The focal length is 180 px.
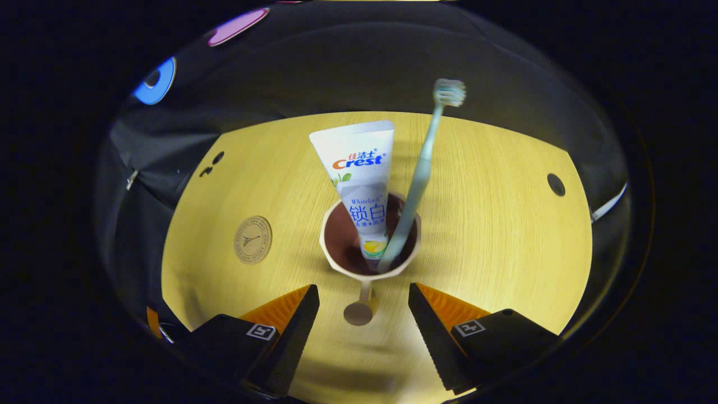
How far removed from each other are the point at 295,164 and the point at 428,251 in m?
0.272

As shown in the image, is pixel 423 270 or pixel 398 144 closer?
pixel 423 270

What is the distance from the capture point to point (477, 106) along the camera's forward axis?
0.758 feet

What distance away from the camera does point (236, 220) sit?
28.2 cm

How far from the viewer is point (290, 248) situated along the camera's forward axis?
23.5cm

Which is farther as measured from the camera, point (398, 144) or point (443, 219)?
point (398, 144)

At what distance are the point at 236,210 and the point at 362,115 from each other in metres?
0.336

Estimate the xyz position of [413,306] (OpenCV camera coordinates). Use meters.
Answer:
(0.043, 0.090, 0.120)

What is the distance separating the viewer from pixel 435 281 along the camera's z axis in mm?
179

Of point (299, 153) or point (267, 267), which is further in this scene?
point (299, 153)

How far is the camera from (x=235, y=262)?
242 mm

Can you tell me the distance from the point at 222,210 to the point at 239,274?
0.168 meters

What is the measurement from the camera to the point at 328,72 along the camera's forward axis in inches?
8.55

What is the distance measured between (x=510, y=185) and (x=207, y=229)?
0.582 metres

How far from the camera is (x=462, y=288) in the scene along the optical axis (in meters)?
0.167

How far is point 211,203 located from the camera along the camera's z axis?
0.325 meters

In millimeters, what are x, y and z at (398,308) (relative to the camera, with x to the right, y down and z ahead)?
(44, 133, 173)

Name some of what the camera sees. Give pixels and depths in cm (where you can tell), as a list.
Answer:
- beige cup (345, 242)
- wooden desktop (493, 235): 18.4 cm
- white toothpaste tube (359, 174)
- pale green toothbrush (418, 174)
- round brown coaster (253, 239): 25.4 cm
